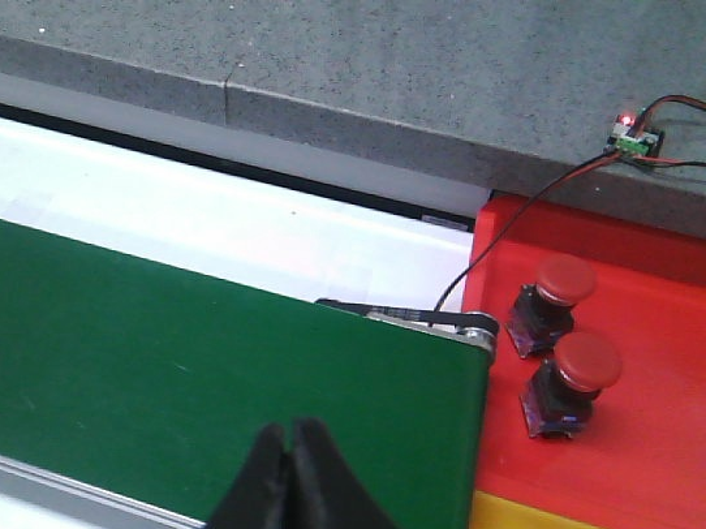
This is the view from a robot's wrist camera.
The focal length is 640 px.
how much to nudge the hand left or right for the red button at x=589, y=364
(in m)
Roughly 0.169 meters right.
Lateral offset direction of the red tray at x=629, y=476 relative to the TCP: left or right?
Confirmed: right.
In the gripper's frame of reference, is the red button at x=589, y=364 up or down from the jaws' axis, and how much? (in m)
The gripper should go 0.093 meters down.
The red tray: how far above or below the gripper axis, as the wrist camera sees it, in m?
Just 0.176 meters down.
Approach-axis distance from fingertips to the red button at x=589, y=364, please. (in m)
The red button at x=589, y=364 is 0.234 meters ahead.
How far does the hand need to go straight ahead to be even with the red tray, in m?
Still 0.245 meters.
